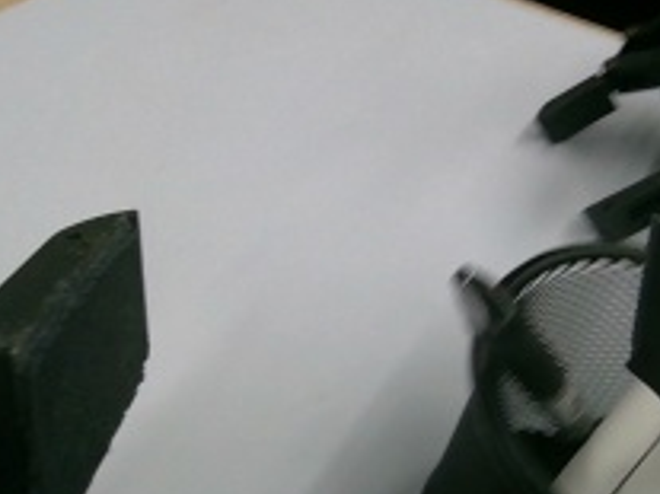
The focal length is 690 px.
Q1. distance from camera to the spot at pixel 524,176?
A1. 0.356 m

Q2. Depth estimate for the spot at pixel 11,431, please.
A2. 0.065 m

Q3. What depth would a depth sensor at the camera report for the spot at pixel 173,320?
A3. 0.276 m

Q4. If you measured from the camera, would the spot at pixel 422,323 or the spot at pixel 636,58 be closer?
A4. the spot at pixel 422,323

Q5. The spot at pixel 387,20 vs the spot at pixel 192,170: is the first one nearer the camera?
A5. no

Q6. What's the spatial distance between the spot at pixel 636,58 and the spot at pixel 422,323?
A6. 0.181 m

